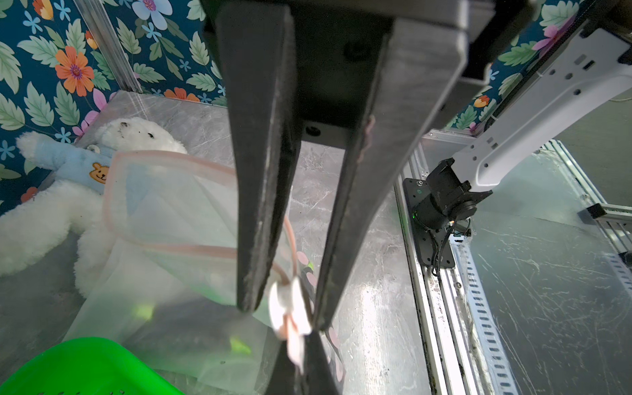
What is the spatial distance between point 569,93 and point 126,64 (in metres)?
0.852

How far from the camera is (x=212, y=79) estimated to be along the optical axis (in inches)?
23.61

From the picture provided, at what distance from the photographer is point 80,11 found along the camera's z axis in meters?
0.454

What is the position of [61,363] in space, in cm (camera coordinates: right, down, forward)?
(-26.4, 16.2, 22.0)

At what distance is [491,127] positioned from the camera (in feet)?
1.075

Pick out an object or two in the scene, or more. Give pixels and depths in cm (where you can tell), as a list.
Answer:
- blue shirt (82, 170): 32.4 cm
- pink zipper (175, 247)

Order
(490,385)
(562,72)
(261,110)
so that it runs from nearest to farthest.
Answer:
(261,110)
(562,72)
(490,385)

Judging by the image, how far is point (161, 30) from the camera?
1.671ft

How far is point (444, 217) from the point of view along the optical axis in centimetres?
43.7

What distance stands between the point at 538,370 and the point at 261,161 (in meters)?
0.569

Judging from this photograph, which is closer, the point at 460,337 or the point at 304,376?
the point at 304,376

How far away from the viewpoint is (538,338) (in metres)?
0.414

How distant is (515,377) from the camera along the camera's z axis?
1.227 feet

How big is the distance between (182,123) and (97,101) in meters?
0.209

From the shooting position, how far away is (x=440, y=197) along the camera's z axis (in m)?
0.409

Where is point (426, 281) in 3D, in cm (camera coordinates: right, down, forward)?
(20.7, 14.9, 43.3)

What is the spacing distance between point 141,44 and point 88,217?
0.446m
